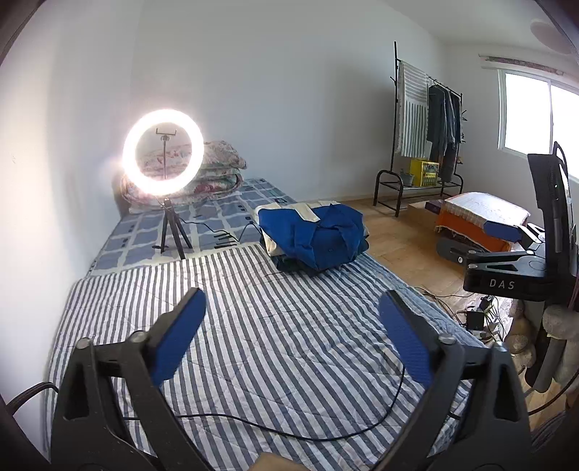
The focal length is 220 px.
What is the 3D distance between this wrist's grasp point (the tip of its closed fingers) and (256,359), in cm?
30.1

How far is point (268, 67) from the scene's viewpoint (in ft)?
4.529

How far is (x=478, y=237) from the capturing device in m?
1.152

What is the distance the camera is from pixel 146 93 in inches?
43.51

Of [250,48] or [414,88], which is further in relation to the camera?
[414,88]

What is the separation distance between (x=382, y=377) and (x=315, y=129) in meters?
1.833

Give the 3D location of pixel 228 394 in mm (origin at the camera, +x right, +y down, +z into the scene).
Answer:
(-98, 266, 278)

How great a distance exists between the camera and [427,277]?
3.367 feet

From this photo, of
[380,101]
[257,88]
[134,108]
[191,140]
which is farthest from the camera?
[380,101]

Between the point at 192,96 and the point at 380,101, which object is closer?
the point at 192,96

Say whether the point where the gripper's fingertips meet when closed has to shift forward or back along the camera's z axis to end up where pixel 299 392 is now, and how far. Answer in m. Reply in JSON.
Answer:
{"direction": "forward", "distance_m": 0.159}

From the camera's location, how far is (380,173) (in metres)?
1.925

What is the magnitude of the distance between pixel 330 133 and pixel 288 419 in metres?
1.983

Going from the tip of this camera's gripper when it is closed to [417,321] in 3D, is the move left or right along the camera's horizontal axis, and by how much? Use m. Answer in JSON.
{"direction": "right", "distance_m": 0.054}

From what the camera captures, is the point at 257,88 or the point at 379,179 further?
the point at 379,179

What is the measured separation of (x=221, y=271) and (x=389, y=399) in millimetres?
514

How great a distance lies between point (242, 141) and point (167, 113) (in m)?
1.098

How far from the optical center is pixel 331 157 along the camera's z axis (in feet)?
6.338

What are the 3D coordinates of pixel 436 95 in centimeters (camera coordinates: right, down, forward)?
(146.7, -134.6, 156.2)

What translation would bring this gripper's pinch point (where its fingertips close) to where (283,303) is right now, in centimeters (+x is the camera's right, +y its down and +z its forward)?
(-1.3, 13.0, 35.1)

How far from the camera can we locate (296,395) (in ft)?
0.930

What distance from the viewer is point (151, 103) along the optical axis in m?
1.152

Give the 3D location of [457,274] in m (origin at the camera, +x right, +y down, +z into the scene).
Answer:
(0.987, 0.263, 1.020)

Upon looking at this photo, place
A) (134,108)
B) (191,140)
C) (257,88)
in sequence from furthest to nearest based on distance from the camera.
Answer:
(257,88) → (134,108) → (191,140)

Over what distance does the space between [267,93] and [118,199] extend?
128.5 cm

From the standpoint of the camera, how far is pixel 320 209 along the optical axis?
70.8cm

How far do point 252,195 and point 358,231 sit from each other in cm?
83.4
